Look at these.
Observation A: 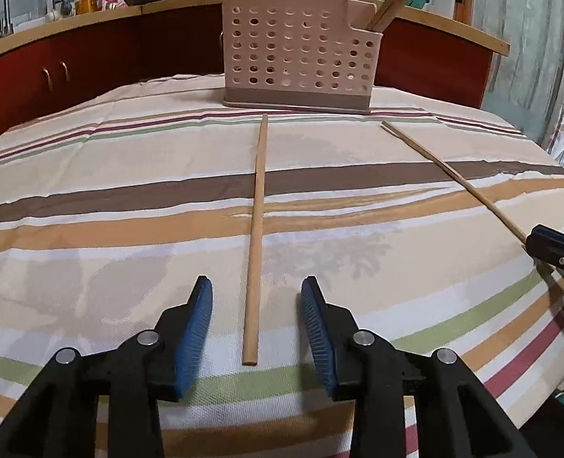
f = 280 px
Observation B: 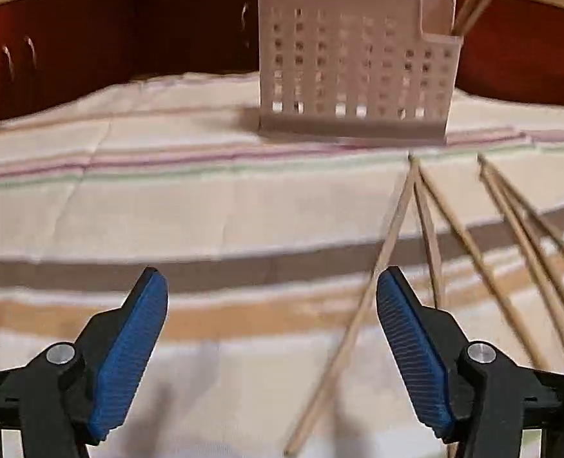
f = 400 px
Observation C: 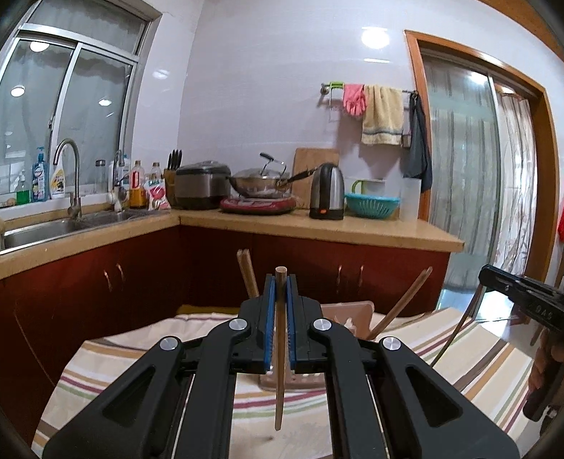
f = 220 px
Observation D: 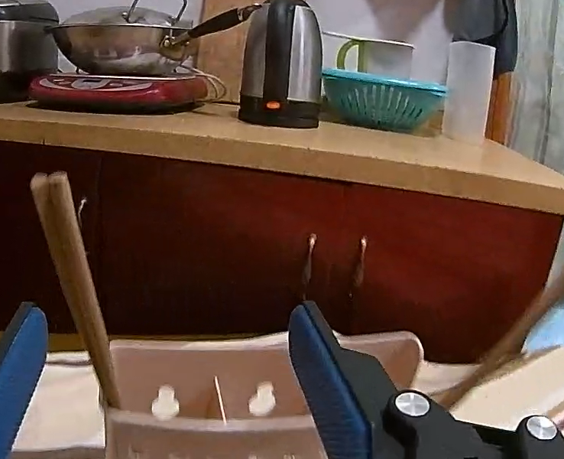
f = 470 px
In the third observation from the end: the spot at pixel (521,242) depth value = 246mm.
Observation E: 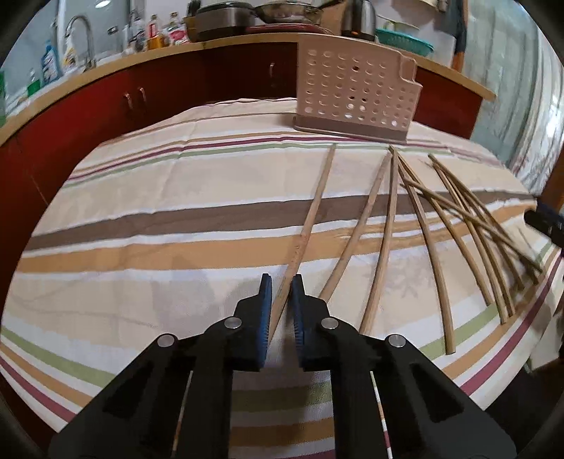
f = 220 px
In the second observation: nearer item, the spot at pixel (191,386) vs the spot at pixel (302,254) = The spot at pixel (191,386).
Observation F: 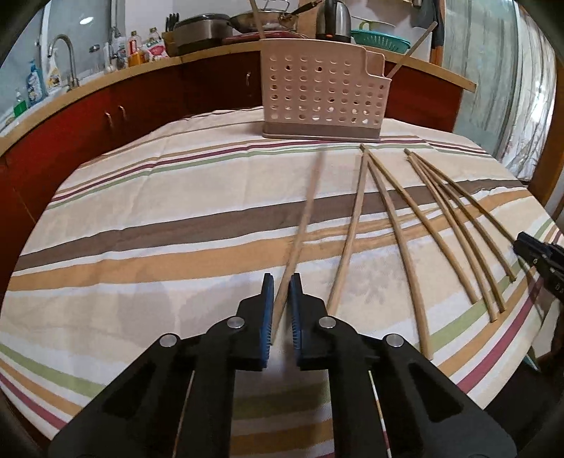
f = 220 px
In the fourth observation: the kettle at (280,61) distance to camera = 753mm.
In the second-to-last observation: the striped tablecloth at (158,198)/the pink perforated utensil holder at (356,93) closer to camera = The striped tablecloth.
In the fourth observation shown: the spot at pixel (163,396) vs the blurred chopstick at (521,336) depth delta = 42mm.
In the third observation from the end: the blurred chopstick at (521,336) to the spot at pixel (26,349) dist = 218mm.
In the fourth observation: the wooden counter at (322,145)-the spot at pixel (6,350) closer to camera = The spot at pixel (6,350).
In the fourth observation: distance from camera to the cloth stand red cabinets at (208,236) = 699mm.
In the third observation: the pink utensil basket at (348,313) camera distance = 343mm.
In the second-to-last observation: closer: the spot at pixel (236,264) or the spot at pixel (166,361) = The spot at pixel (166,361).
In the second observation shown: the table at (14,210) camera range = 266mm.
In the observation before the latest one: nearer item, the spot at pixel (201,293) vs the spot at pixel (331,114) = The spot at pixel (201,293).
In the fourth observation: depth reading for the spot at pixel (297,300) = 715mm.
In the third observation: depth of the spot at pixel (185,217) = 900mm.
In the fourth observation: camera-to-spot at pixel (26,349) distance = 96mm.
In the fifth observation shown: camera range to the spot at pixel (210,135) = 283mm.
